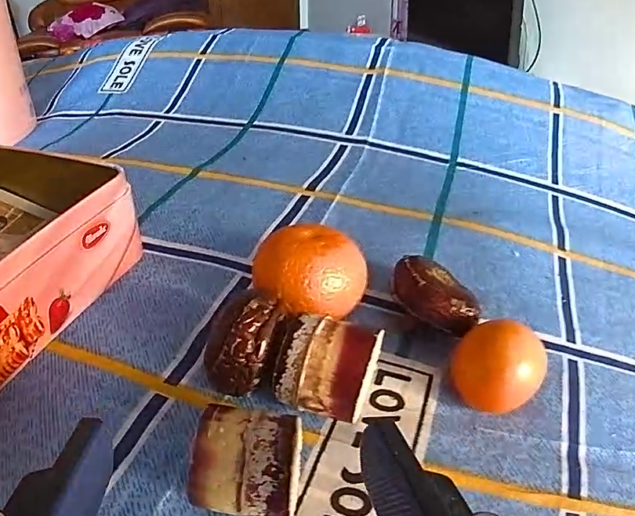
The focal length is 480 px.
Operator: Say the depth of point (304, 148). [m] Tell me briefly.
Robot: The camera is 0.335m from point (304, 148).
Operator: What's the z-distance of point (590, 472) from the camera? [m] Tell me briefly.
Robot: The depth is 0.145m.
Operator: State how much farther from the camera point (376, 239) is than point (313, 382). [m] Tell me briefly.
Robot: Around 0.105m, I think.
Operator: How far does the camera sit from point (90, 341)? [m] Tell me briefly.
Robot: I'd estimate 0.184m.
